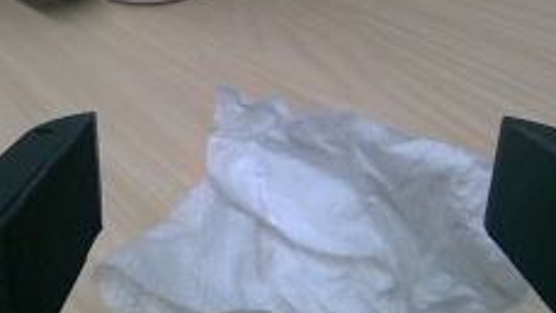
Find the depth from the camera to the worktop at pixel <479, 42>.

I'd estimate 277 millimeters.

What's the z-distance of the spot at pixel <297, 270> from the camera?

173 millimeters or so.

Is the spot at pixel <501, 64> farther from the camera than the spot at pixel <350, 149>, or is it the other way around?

My answer is the spot at pixel <501, 64>.

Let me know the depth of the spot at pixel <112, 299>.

Maybe 171 millimeters.

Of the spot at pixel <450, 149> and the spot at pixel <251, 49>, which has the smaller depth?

It's the spot at pixel <450, 149>.

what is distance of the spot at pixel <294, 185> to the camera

Around 172 millimeters.

